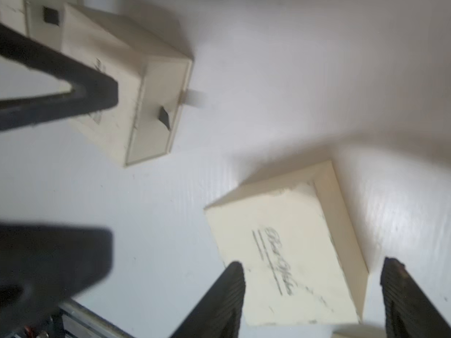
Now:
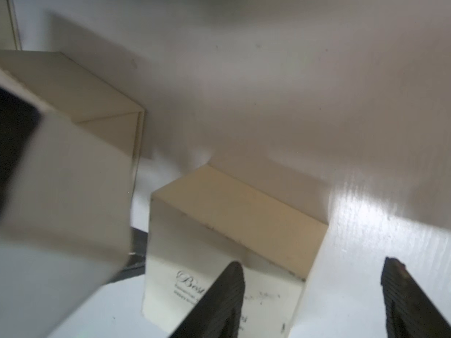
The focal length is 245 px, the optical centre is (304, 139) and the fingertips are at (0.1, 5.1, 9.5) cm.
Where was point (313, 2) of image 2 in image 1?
out of view
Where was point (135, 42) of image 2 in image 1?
[182, 4]
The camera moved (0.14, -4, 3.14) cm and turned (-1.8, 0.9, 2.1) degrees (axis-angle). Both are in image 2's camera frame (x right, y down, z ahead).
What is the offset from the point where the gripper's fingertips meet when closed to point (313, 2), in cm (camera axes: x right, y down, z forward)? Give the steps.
Match in image 1: out of view, so can't triangulate
Depth by eye ~ 10.2 cm
Right of the camera ~ 0.4 cm
Down from the camera ~ -5.3 cm
From the fingertips = (right, down, depth) - fingertips = (0.4, -5.3, 10.2) - (0.1, 5.1, 9.5) = (0.3, -10.4, 0.7) cm
Between the fingers? no
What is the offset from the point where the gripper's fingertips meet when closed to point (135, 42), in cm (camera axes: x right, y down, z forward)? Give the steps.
Match in image 1: (182, 4)
Lens distortion: small, but non-square pixels can throw off triangulation
Depth by eye ~ 13.6 cm
Right of the camera ~ -9.5 cm
Down from the camera ~ -5.0 cm
From the fingertips = (right, down, depth) - fingertips = (-9.5, -5.0, 13.6) - (0.1, 5.1, 9.5) = (-9.6, -10.1, 4.1) cm
Between the fingers? no
